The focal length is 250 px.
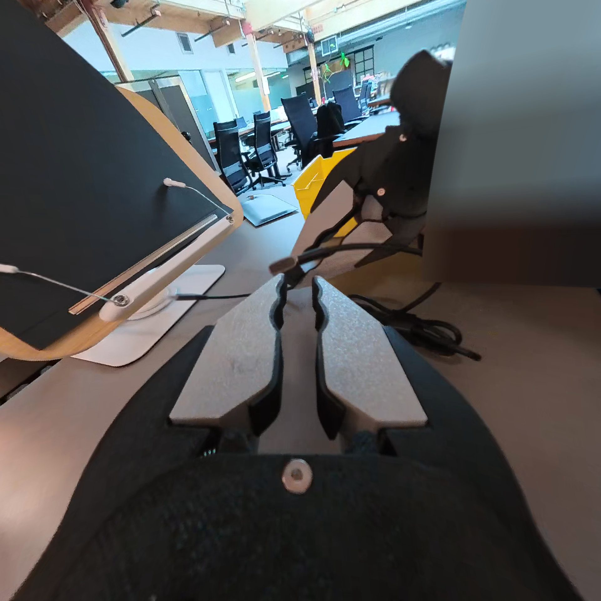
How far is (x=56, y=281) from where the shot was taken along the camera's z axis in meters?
0.209

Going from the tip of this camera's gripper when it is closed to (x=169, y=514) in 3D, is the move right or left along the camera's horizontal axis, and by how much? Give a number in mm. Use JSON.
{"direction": "left", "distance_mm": 23}

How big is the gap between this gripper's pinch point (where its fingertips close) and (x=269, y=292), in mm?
41

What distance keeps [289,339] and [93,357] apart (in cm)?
26.0

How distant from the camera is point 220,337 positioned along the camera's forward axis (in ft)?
0.293

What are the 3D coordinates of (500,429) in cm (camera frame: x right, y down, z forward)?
(13.4, 8.6, 16.9)

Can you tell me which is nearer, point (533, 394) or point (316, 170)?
point (533, 394)

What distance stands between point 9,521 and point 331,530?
0.301 meters

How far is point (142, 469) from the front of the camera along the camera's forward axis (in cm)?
5.4

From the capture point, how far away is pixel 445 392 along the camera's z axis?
0.071m

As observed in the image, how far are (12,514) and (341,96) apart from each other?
3666mm

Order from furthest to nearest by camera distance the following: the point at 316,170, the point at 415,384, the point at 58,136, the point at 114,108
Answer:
1. the point at 316,170
2. the point at 114,108
3. the point at 58,136
4. the point at 415,384

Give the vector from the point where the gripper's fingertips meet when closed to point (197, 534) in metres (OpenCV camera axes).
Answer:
(-0.017, 0.054, -0.110)

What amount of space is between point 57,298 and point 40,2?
7648 millimetres

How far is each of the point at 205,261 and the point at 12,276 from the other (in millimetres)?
305

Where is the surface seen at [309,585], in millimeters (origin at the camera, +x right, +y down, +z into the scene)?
(1, 43, 38)

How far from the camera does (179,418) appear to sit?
64 mm

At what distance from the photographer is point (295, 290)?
1.148ft

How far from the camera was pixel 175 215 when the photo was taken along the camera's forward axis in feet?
1.069

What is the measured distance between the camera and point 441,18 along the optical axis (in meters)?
4.914

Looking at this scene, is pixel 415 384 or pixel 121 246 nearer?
pixel 415 384

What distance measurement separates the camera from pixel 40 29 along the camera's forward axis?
30.9 centimetres

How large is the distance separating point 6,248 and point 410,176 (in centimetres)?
33.1

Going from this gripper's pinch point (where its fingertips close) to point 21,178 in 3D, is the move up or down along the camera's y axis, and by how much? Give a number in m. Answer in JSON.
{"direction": "up", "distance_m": 0.097}

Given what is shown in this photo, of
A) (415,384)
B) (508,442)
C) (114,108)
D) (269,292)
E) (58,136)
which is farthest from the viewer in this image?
(114,108)

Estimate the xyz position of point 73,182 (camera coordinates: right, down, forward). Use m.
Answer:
(-0.234, -0.122, 0.259)
